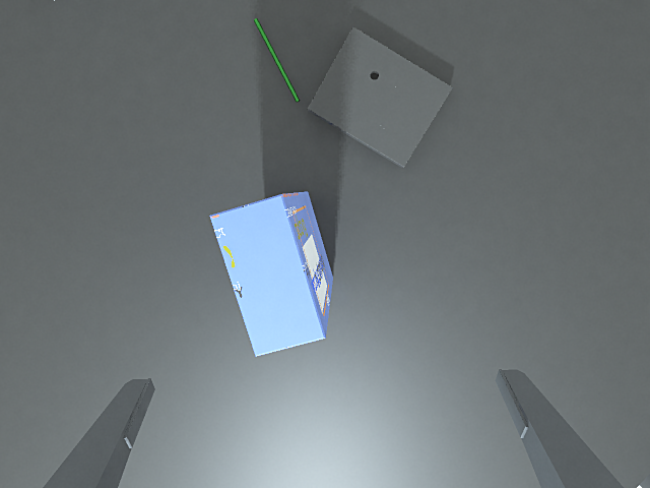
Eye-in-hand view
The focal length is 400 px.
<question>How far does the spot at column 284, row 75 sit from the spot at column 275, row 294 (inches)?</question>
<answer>About 7.6 inches</answer>
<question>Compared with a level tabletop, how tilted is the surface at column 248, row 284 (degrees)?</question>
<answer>About 0°</answer>
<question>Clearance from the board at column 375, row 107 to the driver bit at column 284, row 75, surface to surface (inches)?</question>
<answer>About 0.4 inches</answer>
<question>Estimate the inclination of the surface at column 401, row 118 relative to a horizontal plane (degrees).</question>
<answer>About 0°</answer>
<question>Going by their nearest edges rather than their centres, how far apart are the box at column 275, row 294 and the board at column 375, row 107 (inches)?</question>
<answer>About 2.2 inches</answer>
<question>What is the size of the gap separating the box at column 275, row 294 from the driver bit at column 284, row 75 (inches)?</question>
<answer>About 2.8 inches</answer>
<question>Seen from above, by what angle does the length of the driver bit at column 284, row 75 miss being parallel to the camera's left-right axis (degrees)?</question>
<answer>About 62°</answer>
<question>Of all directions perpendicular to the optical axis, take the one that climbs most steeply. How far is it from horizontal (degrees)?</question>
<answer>About 8°</answer>
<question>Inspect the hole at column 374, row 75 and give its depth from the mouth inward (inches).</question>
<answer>About 0.2 inches</answer>
